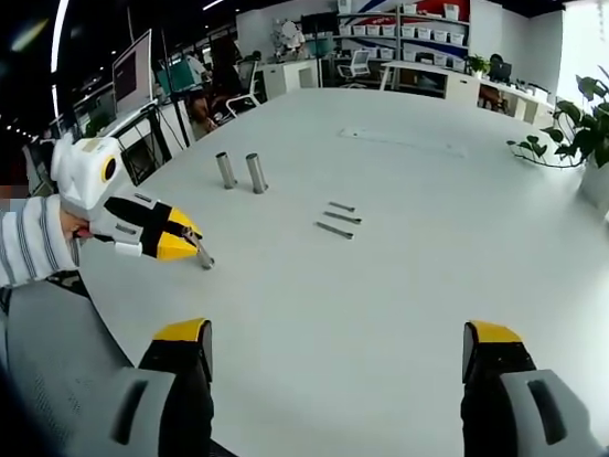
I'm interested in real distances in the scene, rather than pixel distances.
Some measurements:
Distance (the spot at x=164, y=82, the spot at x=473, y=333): 2.227m
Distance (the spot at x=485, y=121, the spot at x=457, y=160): 0.421m
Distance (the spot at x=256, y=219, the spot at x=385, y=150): 0.291m
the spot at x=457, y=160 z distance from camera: 0.384m
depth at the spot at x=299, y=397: 0.158m
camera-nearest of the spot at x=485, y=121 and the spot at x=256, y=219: the spot at x=256, y=219
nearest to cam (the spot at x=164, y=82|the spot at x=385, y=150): the spot at x=385, y=150
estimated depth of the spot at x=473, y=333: 0.077m
